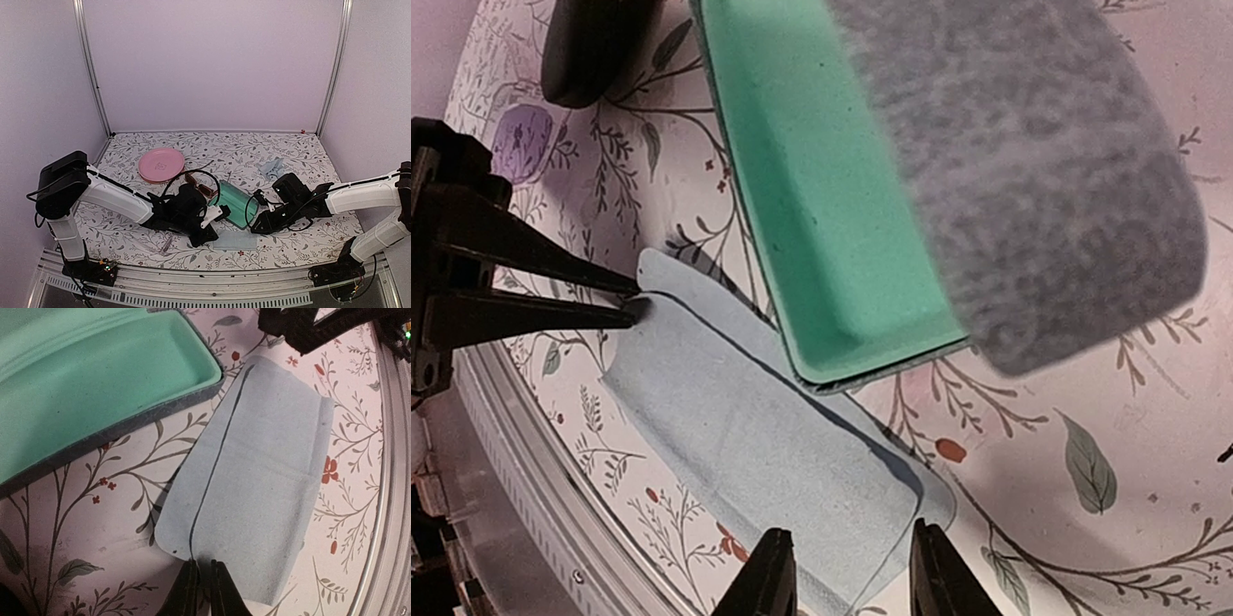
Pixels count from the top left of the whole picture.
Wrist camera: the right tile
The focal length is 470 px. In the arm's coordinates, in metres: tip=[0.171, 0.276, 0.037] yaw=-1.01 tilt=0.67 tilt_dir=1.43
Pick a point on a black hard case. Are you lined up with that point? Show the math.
Black hard case: at (595, 33)
Going straight down, the gripper lands at: (908, 496)
Error right in the picture ≈ -0.116 m
Error up in the picture ≈ 0.161 m
Picture right, in the arm's axes = (cos(yaw), sin(yaw)) = (cos(-1.01), sin(-1.01)) = (0.532, -0.847)
Picture up, in the arm's axes = (-sin(yaw), cos(yaw)) = (0.847, 0.532)
Move = error right · picture right + error up · picture up = -0.116 · (0.532, -0.847) + 0.161 · (0.847, 0.532) = (0.075, 0.184) m
Goal = tip + move = (0.171, 0.276) + (0.075, 0.184) = (0.246, 0.460) m
Distance to move = √(0.075² + 0.184²) = 0.199 m
Lined up (within 0.02 m)? 0.199 ≥ 0.02, so no
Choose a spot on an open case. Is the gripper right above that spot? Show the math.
Open case: at (816, 199)
Going straight down, the gripper lands at: (908, 496)
Error right in the picture ≈ -0.025 m
Error up in the picture ≈ 0.080 m
Picture right, in the arm's axes = (cos(yaw), sin(yaw)) = (cos(-1.01), sin(-1.01)) = (0.532, -0.847)
Picture up, in the arm's axes = (-sin(yaw), cos(yaw)) = (0.847, 0.532)
Move = error right · picture right + error up · picture up = -0.025 · (0.532, -0.847) + 0.080 · (0.847, 0.532) = (0.054, 0.064) m
Goal = tip + move = (0.171, 0.276) + (0.054, 0.064) = (0.225, 0.340) m
Distance to move = √(0.054² + 0.064²) = 0.084 m
Lined up (within 0.02 m)? 0.084 ≥ 0.02, so no
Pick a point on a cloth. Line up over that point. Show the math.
Cloth: at (761, 432)
Going straight down, the gripper lands at: (908, 496)
Error right in the picture ≈ -0.050 m
Error up in the picture ≈ 0.010 m
Picture right, in the arm's axes = (cos(yaw), sin(yaw)) = (cos(-1.01), sin(-1.01)) = (0.532, -0.847)
Picture up, in the arm's axes = (-sin(yaw), cos(yaw)) = (0.847, 0.532)
Move = error right · picture right + error up · picture up = -0.050 · (0.532, -0.847) + 0.010 · (0.847, 0.532) = (-0.018, 0.048) m
Goal = tip + move = (0.171, 0.276) + (-0.018, 0.048) = (0.153, 0.324) m
Distance to move = √((-0.018)² + 0.048²) = 0.051 m
Already lined up (within 0.02 m)? 0.051 ≥ 0.02, so no
